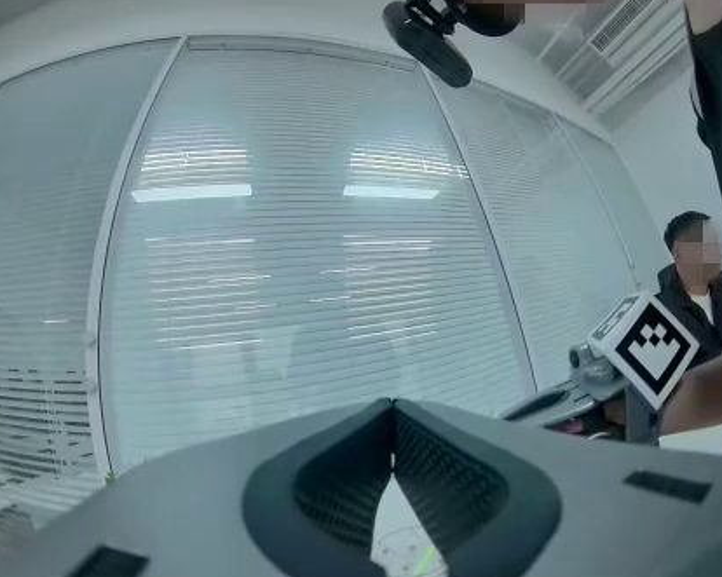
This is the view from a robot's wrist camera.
Question: Give me the depth of the spot at 265,403. Report lengths in cm.
Answer: 55.3

Question: Camera-to-spot at 203,215 range (cm)?
Answer: 61.9

Question: Which of the spot at 548,159 and the spot at 304,365 is at the front, depth-wise?
Answer: spot at 304,365

Question: In this image, which is closer: the spot at 567,321 or the spot at 576,232?
Answer: spot at 567,321

Question: Please determine how far apart the spot at 203,215 and the spot at 265,403 are. Report lengths in cm.
Answer: 48.5

Question: How far from the camera would you say the spot at 173,429 is (cm)?
Answer: 48.4

